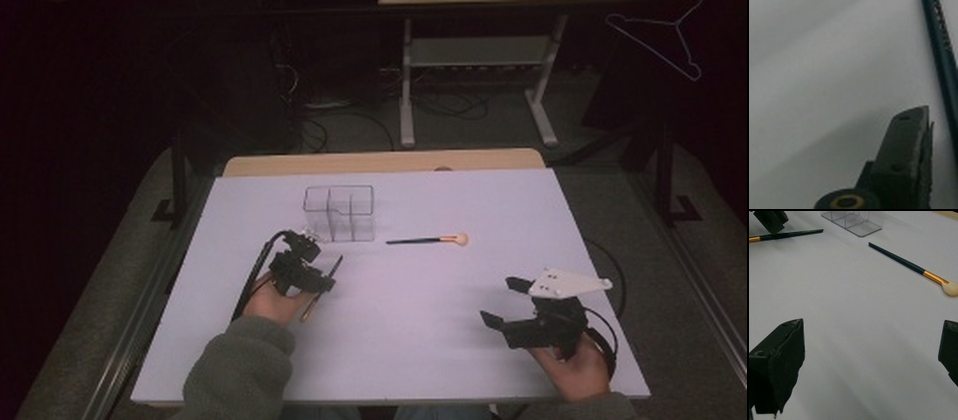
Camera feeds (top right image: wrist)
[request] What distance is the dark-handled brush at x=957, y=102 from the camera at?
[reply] 12.1 cm
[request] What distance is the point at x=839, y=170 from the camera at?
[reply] 12.7 cm
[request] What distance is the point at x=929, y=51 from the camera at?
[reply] 12.9 cm
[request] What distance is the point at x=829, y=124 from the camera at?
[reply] 13.0 cm
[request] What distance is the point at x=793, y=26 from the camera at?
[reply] 13.8 cm
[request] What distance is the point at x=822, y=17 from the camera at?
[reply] 13.7 cm
